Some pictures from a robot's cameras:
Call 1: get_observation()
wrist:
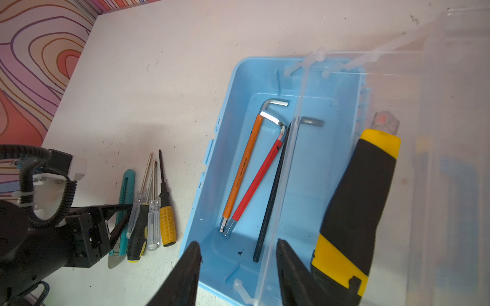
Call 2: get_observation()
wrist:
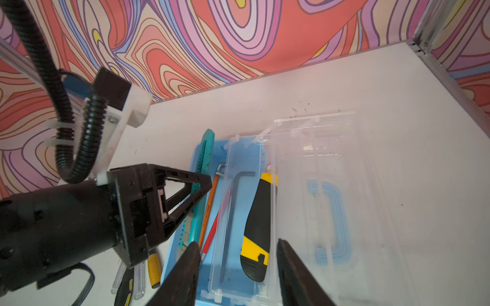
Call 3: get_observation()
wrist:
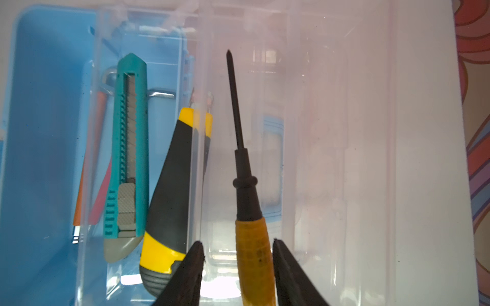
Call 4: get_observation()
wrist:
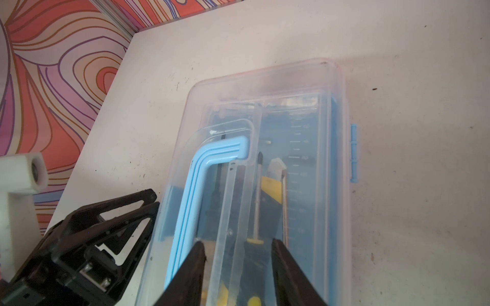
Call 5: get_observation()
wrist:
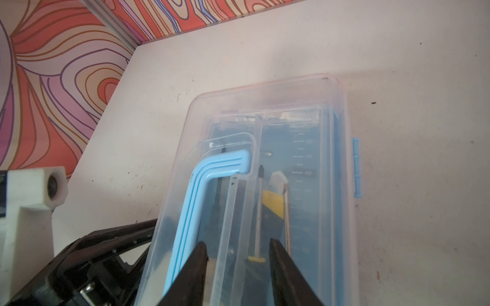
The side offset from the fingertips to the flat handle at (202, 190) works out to 1 inch left.
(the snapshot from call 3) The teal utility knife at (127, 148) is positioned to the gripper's left.
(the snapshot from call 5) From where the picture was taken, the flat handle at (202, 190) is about 5 inches away.
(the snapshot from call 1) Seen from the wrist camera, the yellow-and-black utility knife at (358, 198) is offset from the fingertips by 4 inches right.
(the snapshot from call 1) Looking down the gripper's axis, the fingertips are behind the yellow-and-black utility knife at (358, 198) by 2 inches.
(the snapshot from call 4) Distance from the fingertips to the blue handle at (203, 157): 3 inches.
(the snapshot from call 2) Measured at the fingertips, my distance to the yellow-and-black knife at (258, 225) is 6 inches.
